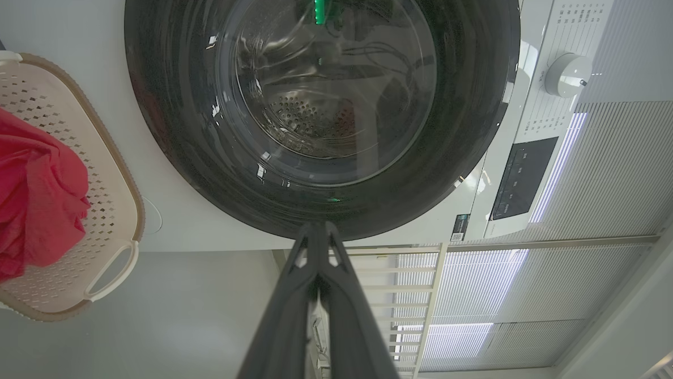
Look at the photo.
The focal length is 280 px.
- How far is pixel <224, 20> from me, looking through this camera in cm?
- Estimated at 35.9 centimetres.
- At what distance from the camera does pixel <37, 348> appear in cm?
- Depth: 38.3 centimetres.
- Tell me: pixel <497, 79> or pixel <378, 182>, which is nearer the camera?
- Pixel <497, 79> is closest.
